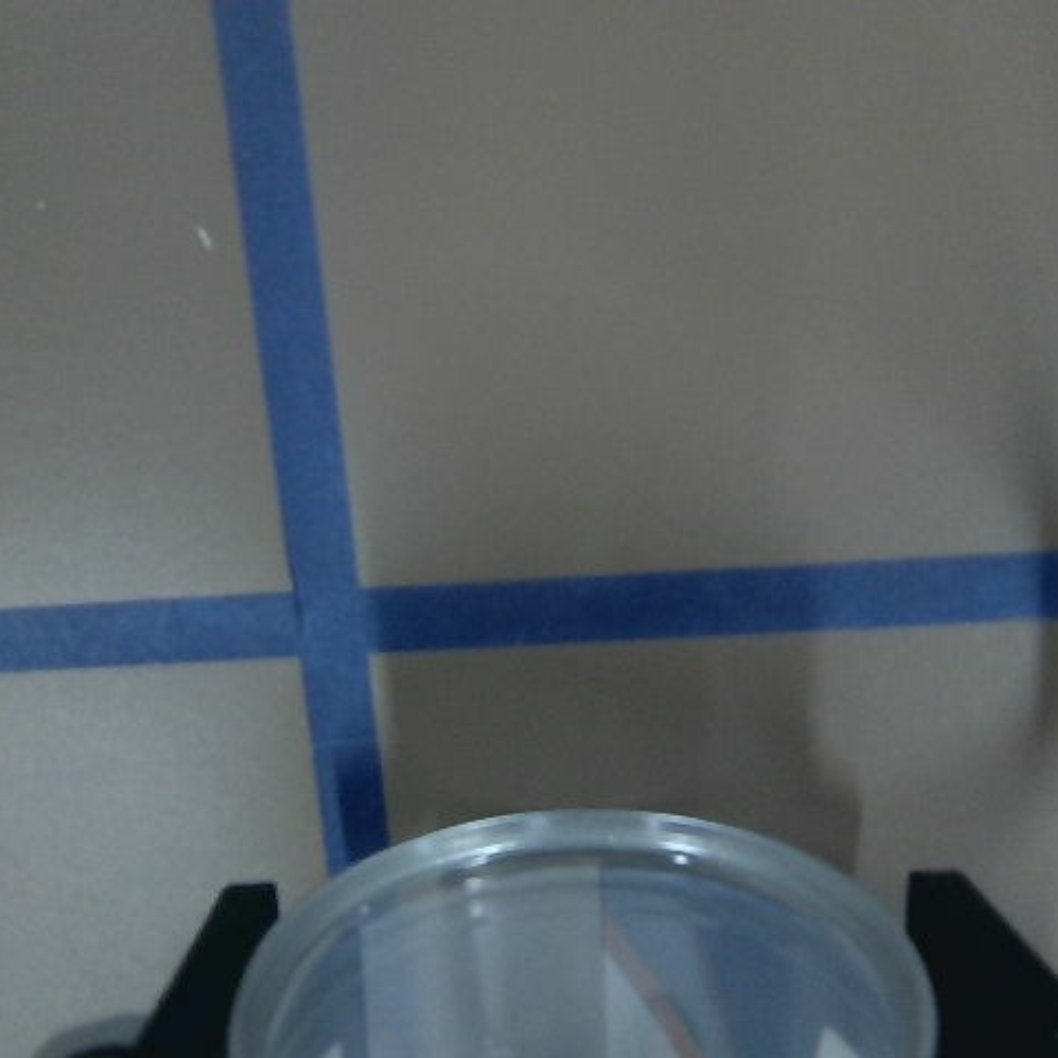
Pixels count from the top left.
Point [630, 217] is 0.0 cm above the tabletop.
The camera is 14.0 cm above the tabletop.
